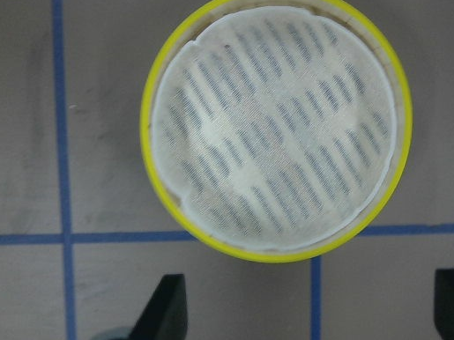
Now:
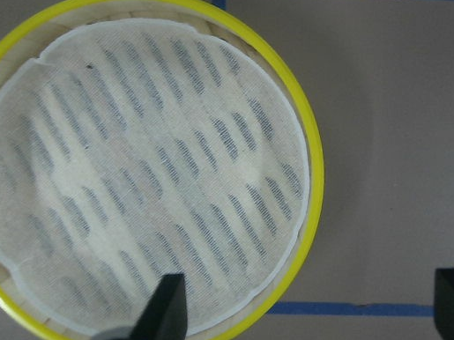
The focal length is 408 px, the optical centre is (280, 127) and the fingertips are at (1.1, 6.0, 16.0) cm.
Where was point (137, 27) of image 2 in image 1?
[261, 14]
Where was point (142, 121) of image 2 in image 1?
[266, 86]
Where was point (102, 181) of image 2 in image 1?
[238, 133]
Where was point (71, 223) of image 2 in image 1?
[216, 167]
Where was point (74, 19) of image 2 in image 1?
[220, 11]
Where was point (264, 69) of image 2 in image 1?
[359, 39]
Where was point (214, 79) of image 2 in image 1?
[319, 50]
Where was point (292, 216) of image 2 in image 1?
[382, 151]
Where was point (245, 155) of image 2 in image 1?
[344, 107]
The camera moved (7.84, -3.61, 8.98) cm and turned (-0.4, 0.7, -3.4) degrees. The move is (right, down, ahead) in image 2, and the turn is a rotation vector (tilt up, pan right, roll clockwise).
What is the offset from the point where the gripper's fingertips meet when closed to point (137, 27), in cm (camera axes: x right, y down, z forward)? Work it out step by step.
In image 1: (261, 14)
Lens distortion: small
With the camera's turn undone = (261, 14) rotated by (0.4, -0.7, 3.4) degrees = (263, 10)
Shift in x = 263 - 137 = 126 px
Pixels from centre = 263 - 280 = -17 px
Depth = (focal length * move right - pixels from centre * move ahead) / shift = (408 * 7.84 - (-17) * 8.98) / 126 = (3198.72 - (-152.66)) / 126 = 3351.38 / 126 = 26.6 cm
Right of the camera = (x - centre x) * depth / focal length = (137 - 280) * 26.6 / 408 = -9.3 cm
Down from the camera = (y - centre y) * depth / focal length = (27 - 127) * 26.6 / 408 = -6.5 cm
From the fingertips = (right, down, depth) - fingertips = (-9.3, -6.5, 26.6) - (1.1, 6.0, 16.0) = (-10.4, -12.5, 10.6) cm
Between the fingers? no
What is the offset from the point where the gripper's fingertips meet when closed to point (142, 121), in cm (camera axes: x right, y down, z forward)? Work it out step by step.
In image 1: (266, 86)
Lens distortion: small
With the camera's turn undone = (266, 86) rotated by (0.4, -0.7, 3.4) degrees = (264, 82)
Shift in x = 264 - 142 = 122 px
Pixels from centre = 264 - 280 = -16 px
Depth = (focal length * move right - pixels from centre * move ahead) / shift = (408 * 7.84 - (-16) * 8.98) / 122 = (3198.72 - (-143.68)) / 122 = 3342.4 / 122 = 27.4 cm
Right of the camera = (x - centre x) * depth / focal length = (142 - 280) * 27.4 / 408 = -9.3 cm
Down from the camera = (y - centre y) * depth / focal length = (121 - 127) * 27.4 / 408 = -0.4 cm
From the fingertips = (right, down, depth) - fingertips = (-9.3, -0.4, 27.4) - (1.1, 6.0, 16.0) = (-10.4, -6.4, 11.4) cm
Between the fingers? no
